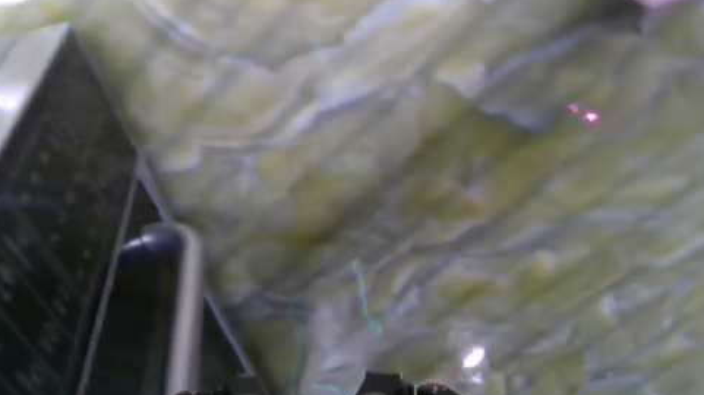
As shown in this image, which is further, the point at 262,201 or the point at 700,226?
the point at 700,226

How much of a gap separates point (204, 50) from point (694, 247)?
14.47 inches

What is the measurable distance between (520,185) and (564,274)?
0.309 feet

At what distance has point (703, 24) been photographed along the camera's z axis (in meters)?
0.38

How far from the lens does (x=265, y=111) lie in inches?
14.81

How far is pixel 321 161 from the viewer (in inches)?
15.77

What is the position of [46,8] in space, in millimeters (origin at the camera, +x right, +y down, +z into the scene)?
(-152, -94, 326)

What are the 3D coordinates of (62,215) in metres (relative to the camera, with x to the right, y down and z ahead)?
(-0.110, 0.007, 0.247)

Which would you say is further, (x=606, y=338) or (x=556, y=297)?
(x=606, y=338)

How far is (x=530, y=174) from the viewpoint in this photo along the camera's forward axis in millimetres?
427

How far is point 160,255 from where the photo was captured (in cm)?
33.0

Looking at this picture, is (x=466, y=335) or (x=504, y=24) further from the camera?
(x=466, y=335)

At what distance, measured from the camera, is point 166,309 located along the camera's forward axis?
0.32 metres

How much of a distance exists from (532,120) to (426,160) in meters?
0.07

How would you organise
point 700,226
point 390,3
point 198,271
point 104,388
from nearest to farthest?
point 104,388
point 198,271
point 390,3
point 700,226

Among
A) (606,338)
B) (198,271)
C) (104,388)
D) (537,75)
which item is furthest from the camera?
(606,338)

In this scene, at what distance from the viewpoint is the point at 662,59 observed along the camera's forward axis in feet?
1.28

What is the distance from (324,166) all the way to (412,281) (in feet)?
0.39

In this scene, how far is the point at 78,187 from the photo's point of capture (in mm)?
266

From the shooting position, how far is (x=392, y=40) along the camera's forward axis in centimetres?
36.1

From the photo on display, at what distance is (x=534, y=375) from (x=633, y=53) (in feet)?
0.92

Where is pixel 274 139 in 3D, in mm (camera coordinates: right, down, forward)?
(-46, -34, 387)

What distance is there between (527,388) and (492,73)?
298mm
